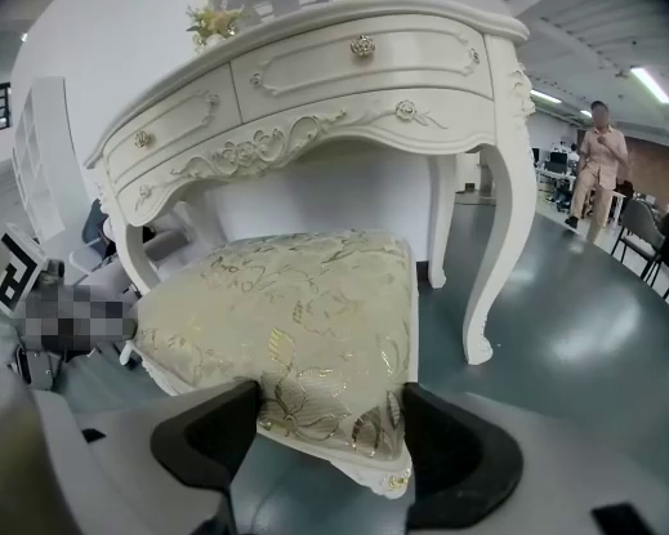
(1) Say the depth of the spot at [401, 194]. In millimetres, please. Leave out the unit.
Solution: 678
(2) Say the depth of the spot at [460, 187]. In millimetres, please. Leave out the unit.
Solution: 2855
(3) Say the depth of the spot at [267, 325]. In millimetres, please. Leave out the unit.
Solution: 97
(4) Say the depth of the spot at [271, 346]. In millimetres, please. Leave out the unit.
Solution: 89
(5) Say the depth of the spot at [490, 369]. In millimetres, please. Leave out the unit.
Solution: 420
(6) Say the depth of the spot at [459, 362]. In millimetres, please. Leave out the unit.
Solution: 465
